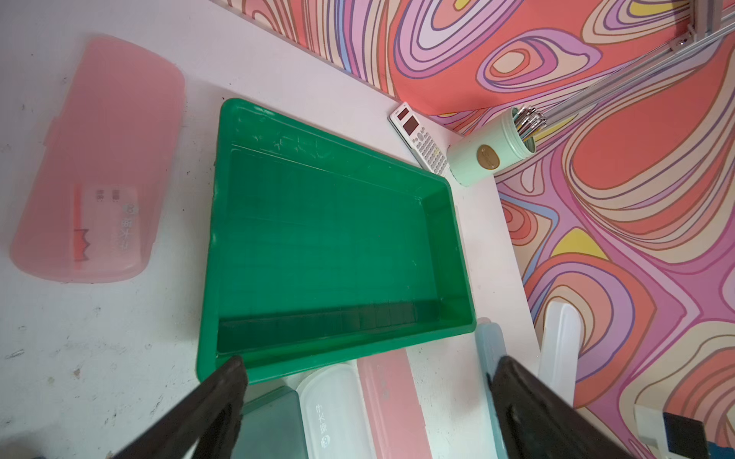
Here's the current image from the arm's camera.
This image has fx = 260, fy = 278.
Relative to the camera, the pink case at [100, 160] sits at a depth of 21.7cm.
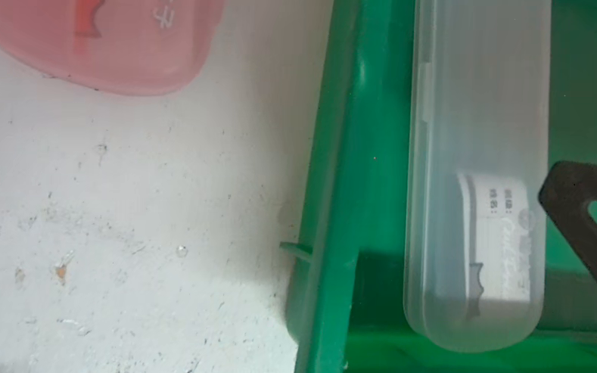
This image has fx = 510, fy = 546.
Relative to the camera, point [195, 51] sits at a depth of 18.3cm.
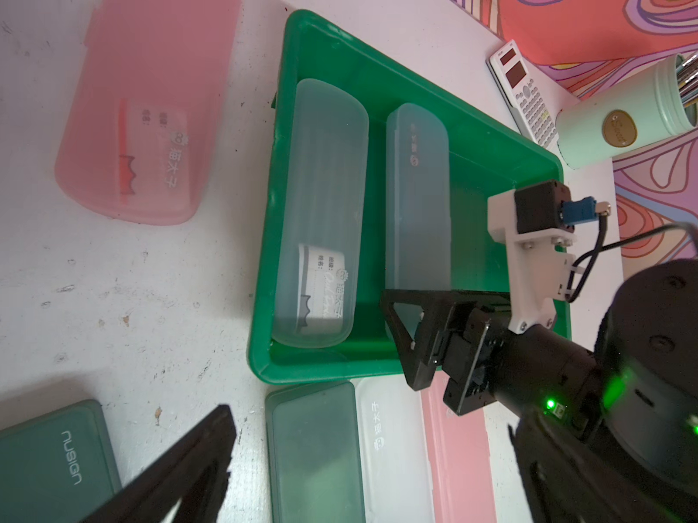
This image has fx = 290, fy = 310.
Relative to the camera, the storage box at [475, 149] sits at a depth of 34.9cm.
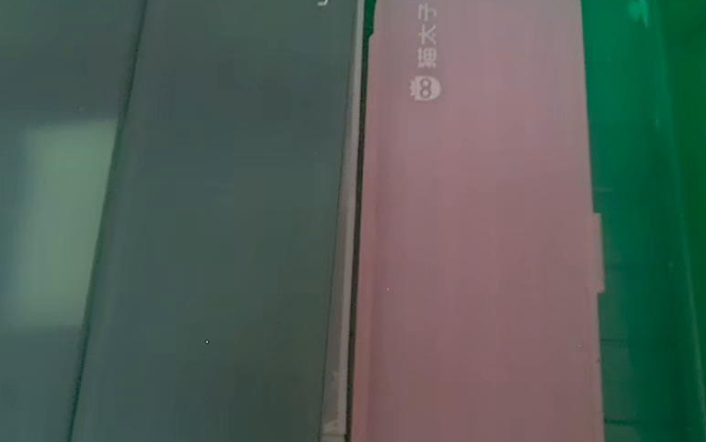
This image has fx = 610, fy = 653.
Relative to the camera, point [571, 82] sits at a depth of 23.6cm.
